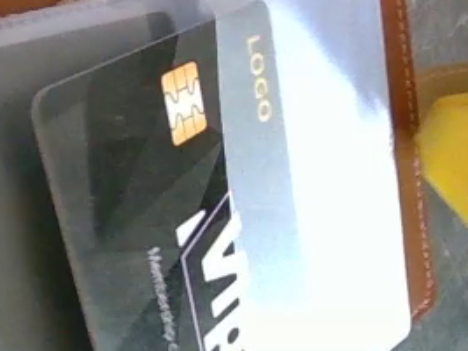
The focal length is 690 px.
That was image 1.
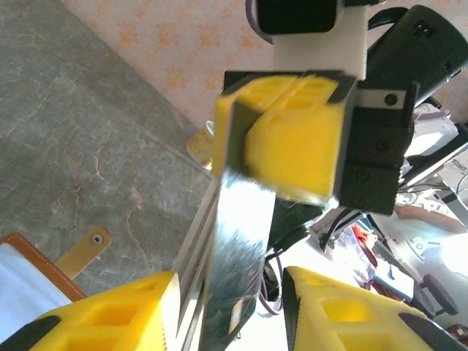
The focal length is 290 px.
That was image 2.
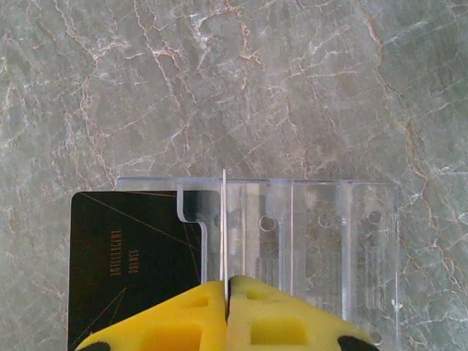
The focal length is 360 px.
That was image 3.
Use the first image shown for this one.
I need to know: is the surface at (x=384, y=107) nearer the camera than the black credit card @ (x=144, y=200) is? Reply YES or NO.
NO
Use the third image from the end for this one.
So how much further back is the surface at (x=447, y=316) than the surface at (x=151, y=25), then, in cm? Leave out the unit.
12.1
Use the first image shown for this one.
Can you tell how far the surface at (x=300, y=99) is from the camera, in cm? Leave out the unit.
13.4
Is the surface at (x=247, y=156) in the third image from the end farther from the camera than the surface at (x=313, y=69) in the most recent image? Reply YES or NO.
NO
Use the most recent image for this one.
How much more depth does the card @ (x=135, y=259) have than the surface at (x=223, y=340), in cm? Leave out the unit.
5.7
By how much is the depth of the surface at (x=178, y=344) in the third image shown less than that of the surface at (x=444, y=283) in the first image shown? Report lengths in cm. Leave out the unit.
14.7
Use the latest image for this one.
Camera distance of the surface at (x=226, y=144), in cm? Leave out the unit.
21.2
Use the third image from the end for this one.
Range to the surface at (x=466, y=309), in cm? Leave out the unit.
23.4
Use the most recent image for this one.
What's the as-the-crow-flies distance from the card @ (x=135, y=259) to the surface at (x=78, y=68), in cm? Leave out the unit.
17.2
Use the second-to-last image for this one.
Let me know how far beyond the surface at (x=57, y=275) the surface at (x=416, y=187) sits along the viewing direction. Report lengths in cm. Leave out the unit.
28.3
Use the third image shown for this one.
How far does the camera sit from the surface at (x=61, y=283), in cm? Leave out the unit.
24.0
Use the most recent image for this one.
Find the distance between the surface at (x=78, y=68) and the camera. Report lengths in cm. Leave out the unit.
24.0
